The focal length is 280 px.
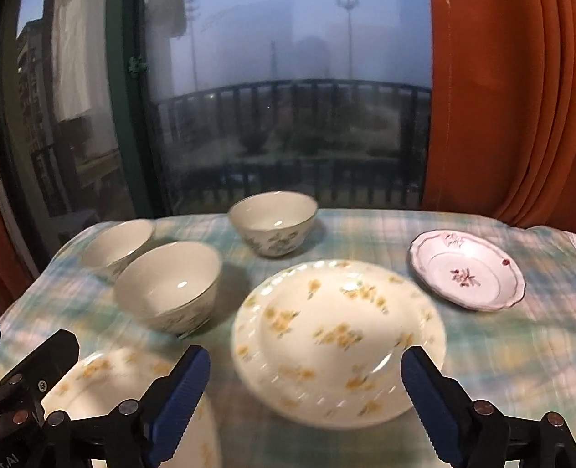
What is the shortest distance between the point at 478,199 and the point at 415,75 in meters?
0.31

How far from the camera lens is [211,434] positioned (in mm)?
156

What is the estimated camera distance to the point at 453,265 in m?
0.35

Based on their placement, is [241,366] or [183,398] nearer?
[183,398]

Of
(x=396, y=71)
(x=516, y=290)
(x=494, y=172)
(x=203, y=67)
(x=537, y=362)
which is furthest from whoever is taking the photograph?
(x=203, y=67)

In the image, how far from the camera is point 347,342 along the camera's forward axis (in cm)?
26.3

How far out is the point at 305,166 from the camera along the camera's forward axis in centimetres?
67.3

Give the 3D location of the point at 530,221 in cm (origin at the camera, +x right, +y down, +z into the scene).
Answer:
(48.8, -4.8, 41.5)

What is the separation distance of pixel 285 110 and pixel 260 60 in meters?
0.14

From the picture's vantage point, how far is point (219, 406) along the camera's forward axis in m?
0.21

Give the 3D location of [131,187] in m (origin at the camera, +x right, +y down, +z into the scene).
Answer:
(-0.421, -0.138, 0.674)

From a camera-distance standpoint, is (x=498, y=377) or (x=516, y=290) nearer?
(x=498, y=377)

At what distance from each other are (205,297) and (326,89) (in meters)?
0.53

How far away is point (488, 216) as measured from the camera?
0.46 m

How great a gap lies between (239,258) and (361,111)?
43.0 cm

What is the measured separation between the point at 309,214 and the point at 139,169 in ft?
1.66

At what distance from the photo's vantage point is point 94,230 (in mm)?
557

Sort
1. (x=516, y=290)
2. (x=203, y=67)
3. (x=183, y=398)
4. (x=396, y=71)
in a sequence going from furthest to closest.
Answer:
(x=203, y=67) > (x=396, y=71) > (x=516, y=290) > (x=183, y=398)

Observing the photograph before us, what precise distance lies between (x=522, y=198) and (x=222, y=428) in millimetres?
579

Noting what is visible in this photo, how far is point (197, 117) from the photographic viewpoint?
0.64m

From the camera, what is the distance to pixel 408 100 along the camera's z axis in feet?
1.80

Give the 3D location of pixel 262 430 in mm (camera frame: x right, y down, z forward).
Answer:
(-24, 161, 191)

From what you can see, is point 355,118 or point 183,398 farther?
point 355,118
